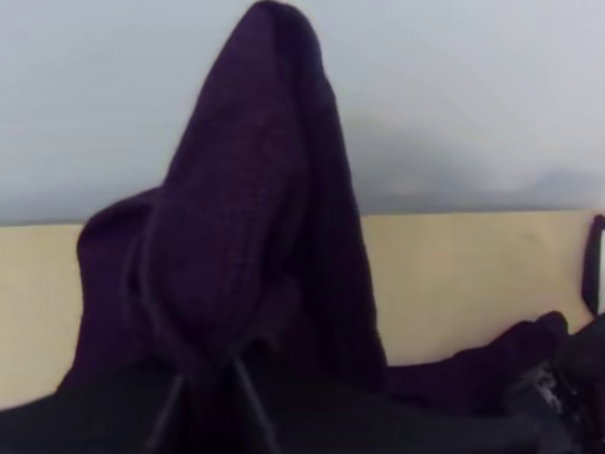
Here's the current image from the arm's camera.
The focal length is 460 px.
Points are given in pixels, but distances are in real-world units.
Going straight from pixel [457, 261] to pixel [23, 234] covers 44.5 centimeters.
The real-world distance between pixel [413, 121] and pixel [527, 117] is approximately 17.1 centimeters.
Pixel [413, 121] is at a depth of 44.5 centimeters.
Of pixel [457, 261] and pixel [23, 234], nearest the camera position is pixel [23, 234].
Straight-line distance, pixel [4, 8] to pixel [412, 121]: 37.2 centimeters.
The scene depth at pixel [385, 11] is 32.5 centimeters.
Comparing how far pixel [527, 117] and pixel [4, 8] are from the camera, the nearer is pixel [4, 8].
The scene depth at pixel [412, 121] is 44.5 centimeters.
